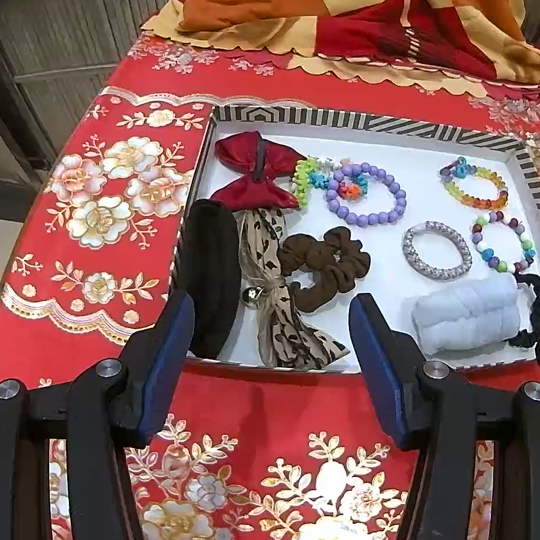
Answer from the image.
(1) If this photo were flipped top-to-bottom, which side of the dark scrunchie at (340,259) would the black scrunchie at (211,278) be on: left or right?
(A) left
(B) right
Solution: A
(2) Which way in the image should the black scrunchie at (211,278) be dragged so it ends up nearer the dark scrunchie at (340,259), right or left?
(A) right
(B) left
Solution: A
